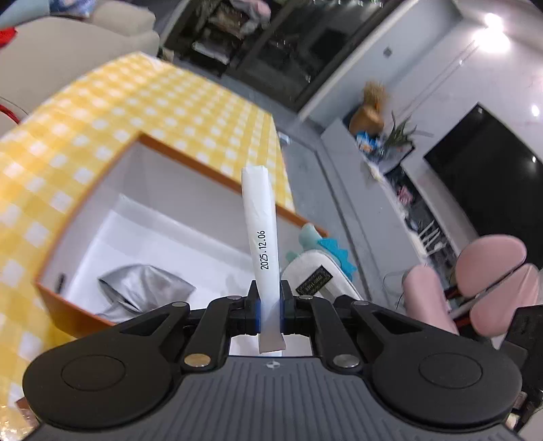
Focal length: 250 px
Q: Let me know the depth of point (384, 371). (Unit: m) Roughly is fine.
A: The depth is 0.05 metres.
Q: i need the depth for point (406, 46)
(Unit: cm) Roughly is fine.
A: The depth is 187 centimetres.
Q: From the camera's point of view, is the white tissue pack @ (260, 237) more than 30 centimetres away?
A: No
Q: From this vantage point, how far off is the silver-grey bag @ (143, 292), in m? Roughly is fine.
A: The depth is 0.24 metres.
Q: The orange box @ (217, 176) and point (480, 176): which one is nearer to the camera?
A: The orange box @ (217, 176) is in front.
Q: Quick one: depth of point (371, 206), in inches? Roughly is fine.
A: Point (371, 206) sits about 69 inches away.
